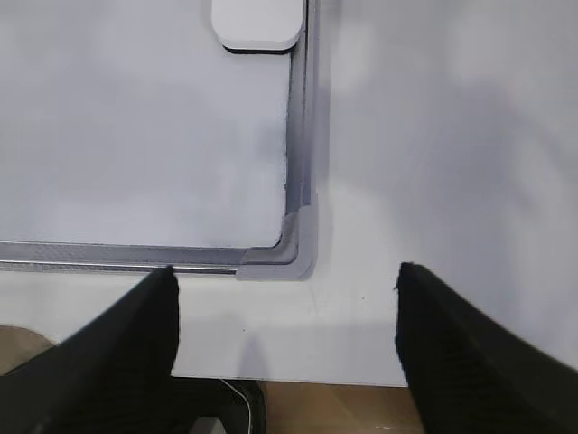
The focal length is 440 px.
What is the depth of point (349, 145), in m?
0.318
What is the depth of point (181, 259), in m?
0.286
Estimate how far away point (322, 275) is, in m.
0.297
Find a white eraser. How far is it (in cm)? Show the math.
Position in the image: (246, 24)
Endpoints: (212, 25), (302, 25)
Size in pixels = 302 - 212 = 90 px
True size ≈ 6.3 cm
Depth = focal length * true size / size in pixels = 440 * 6.3 / 90 = 30.8 cm
